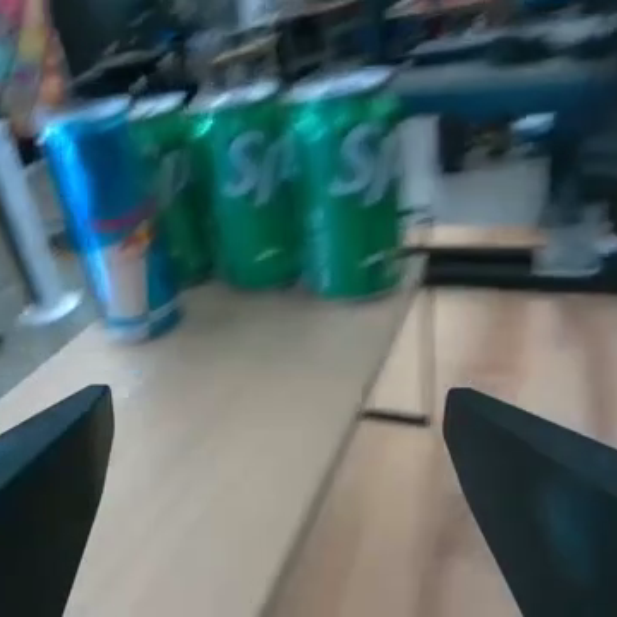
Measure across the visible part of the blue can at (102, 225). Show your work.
True span ≈ 4.9 cm
Endpoints: (72, 235), (155, 209)
Apparent span = sqrt((155 - 72)^2 + (235 - 209)^2) = 87 px
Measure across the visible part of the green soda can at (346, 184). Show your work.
True span ≈ 5.5 cm
Endpoints: (298, 189), (399, 179)
Apparent span = sqrt((399 - 298)^2 + (189 - 179)^2) = 101 px
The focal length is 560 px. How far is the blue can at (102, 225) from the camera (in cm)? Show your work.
Distance from the camera = focal length * true span / apparent span = 560 * 4.9 / 87 = 31.5 cm
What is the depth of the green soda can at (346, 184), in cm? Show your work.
Distance from the camera = focal length * true span / apparent span = 560 * 5.5 / 101 = 30.5 cm
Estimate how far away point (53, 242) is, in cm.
360.0
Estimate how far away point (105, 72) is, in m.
4.28
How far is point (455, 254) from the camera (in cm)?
64.8
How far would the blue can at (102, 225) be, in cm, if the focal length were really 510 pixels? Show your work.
Distance from the camera = focal length * true span / apparent span = 510 * 4.9 / 87 = 28.7 cm
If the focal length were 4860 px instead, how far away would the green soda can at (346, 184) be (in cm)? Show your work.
Distance from the camera = focal length * true span / apparent span = 4860 * 5.5 / 101 = 264.7 cm
